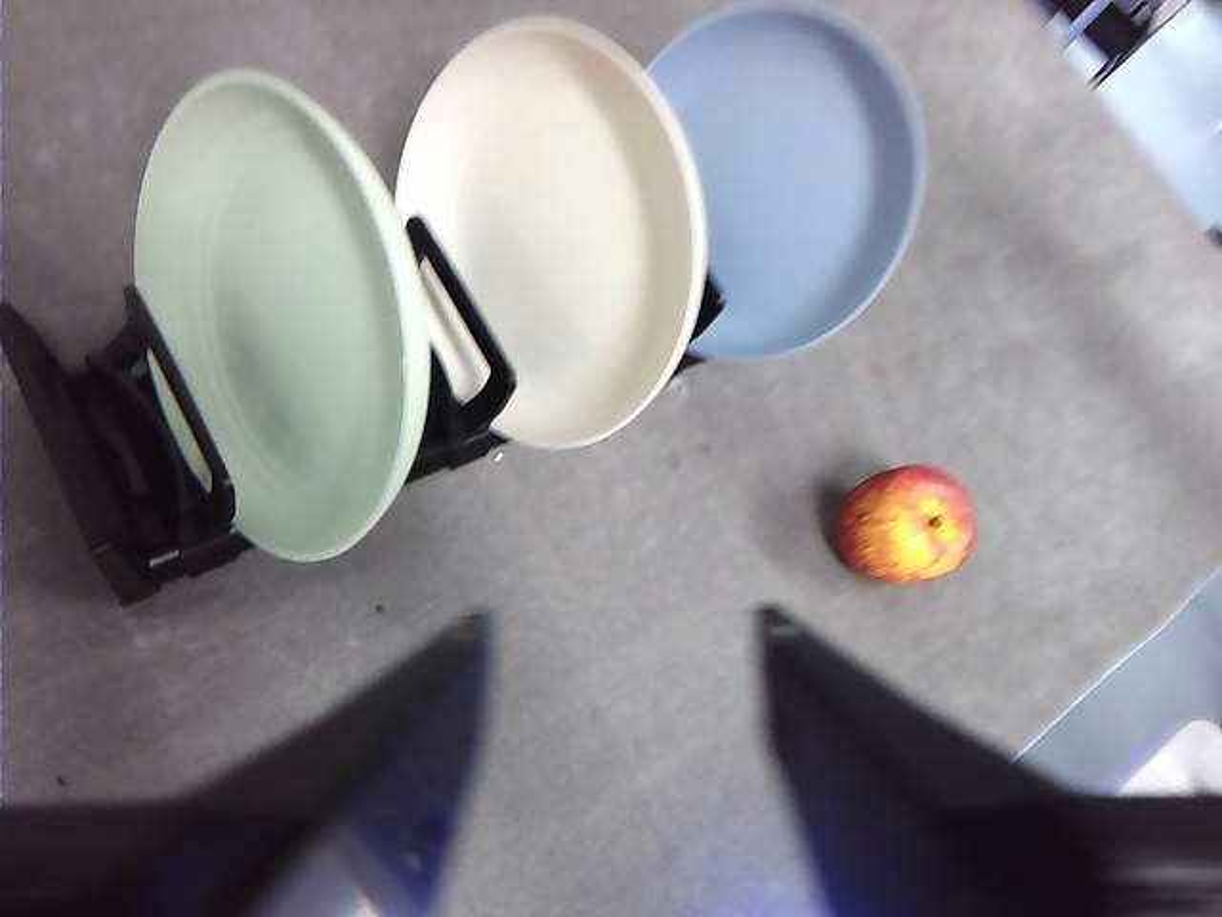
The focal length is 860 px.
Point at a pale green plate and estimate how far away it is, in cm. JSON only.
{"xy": [277, 277], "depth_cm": 38.9}
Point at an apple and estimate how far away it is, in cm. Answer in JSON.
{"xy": [905, 524], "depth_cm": 50.2}
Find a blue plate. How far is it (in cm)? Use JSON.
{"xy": [799, 115], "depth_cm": 50.3}
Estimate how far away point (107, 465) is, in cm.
40.1
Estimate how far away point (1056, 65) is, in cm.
86.8
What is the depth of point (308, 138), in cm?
34.1
